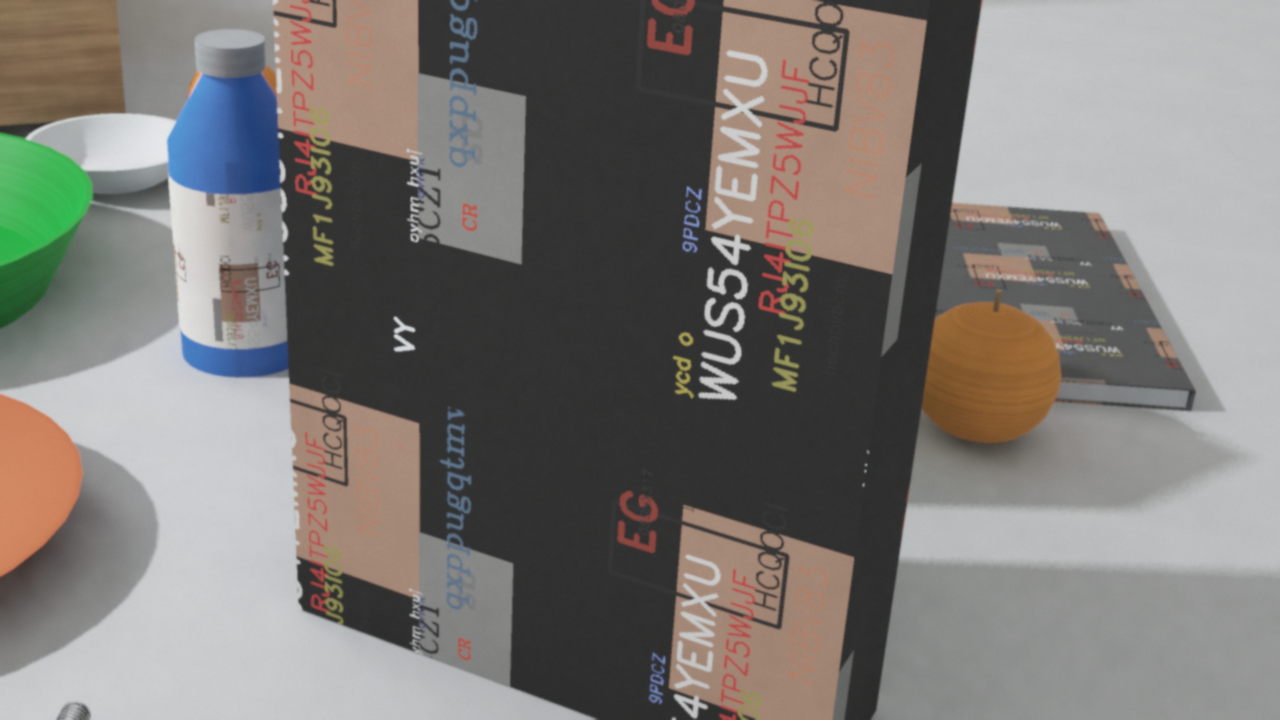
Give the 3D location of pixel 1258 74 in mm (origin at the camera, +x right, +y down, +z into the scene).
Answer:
(492, -227, 1338)

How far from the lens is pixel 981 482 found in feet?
2.414

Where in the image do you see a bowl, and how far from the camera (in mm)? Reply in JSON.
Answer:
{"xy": [113, 149], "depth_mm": 1021}

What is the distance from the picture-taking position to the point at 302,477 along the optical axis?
1.952ft

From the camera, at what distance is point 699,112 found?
18.46 inches

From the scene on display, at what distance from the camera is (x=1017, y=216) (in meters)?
0.994

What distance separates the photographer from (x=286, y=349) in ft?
2.589

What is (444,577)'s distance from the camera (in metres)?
0.582

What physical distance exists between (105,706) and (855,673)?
0.252 metres

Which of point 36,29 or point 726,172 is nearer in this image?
point 726,172

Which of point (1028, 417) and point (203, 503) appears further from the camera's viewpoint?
point (1028, 417)

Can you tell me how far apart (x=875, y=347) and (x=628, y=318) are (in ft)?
0.256

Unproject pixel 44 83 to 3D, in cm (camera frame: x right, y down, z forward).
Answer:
(-36.8, -17.1, 104.1)

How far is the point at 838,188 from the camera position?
0.459 m

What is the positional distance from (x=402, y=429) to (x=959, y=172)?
0.618 meters

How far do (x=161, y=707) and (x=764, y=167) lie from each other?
0.280 meters

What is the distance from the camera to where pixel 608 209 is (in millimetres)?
495

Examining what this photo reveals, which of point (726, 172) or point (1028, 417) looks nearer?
point (726, 172)
